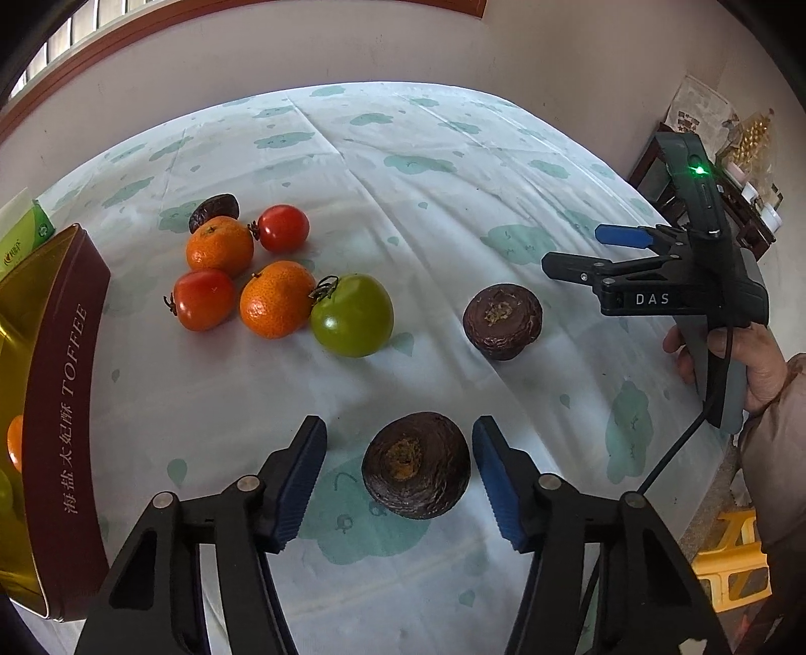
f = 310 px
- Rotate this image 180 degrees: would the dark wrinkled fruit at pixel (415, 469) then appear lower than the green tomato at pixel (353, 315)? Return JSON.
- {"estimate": "no"}
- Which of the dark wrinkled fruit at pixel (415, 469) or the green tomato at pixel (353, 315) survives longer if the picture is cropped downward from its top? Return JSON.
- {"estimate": "the dark wrinkled fruit"}
